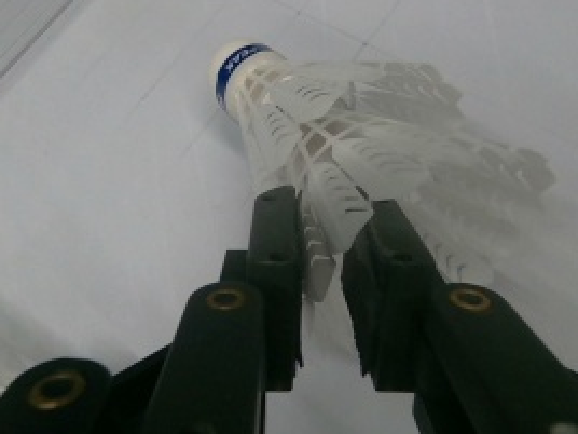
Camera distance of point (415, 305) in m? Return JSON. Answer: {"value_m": 0.078}
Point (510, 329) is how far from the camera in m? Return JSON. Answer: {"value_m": 0.067}
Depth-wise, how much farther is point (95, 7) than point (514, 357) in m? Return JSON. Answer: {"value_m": 0.137}
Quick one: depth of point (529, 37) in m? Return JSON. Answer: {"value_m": 0.157}
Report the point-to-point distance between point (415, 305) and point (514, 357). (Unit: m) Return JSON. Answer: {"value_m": 0.019}
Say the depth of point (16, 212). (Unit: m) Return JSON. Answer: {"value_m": 0.173}
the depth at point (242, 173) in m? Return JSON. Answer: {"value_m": 0.161}
